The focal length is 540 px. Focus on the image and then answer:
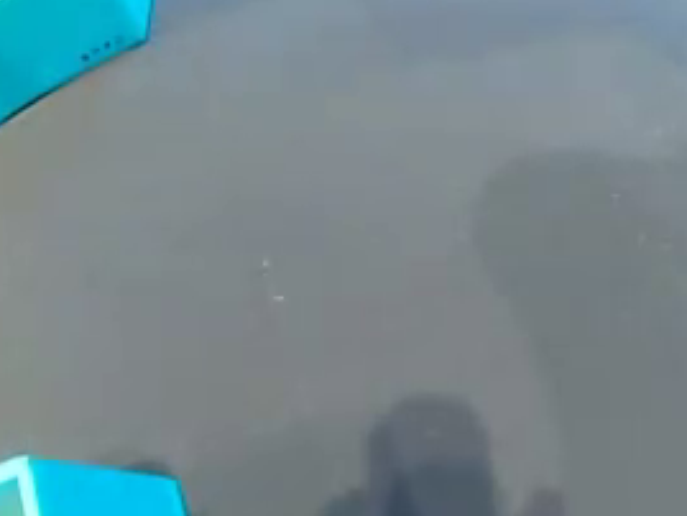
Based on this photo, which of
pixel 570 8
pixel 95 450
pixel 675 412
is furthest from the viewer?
pixel 570 8

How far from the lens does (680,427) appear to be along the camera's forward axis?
271 millimetres

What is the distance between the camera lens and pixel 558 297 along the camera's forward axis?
0.321 m

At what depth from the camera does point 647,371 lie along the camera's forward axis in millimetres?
290

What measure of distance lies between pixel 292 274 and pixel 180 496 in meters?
0.161

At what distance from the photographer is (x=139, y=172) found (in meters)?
0.427

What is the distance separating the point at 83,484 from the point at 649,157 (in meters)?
0.420

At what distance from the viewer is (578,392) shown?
0.965ft

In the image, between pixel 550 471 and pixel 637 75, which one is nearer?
pixel 550 471

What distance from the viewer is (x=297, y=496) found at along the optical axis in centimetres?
30.1

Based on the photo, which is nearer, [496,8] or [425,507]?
[425,507]

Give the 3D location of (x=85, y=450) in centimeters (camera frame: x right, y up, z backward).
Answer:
(-19.4, -12.1, -33.9)

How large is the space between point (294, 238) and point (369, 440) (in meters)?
0.144

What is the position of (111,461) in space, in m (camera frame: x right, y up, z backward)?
(-0.170, -0.126, -0.333)

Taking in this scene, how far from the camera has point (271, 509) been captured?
11.83 inches

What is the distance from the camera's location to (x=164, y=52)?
0.488 metres

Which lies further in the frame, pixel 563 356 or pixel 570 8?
pixel 570 8

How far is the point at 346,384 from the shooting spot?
0.323 meters

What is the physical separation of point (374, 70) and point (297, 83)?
0.206ft

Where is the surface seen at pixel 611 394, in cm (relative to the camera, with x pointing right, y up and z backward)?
(16.0, -8.2, -28.9)

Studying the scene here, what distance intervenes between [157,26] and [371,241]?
0.358 m

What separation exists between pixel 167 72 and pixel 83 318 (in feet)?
0.754

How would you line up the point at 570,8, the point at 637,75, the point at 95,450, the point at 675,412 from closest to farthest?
the point at 675,412 < the point at 95,450 < the point at 637,75 < the point at 570,8
